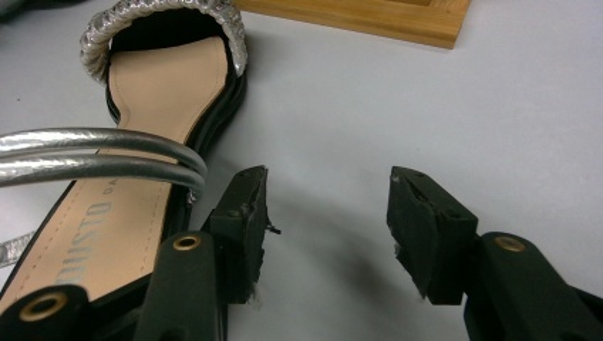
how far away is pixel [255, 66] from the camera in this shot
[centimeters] 19 centimeters
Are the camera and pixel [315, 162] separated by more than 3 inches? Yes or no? Yes
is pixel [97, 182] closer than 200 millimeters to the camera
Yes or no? Yes
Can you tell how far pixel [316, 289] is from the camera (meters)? 0.12 meters
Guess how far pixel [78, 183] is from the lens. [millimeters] 116 millimeters
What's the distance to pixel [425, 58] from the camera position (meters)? 0.17 meters
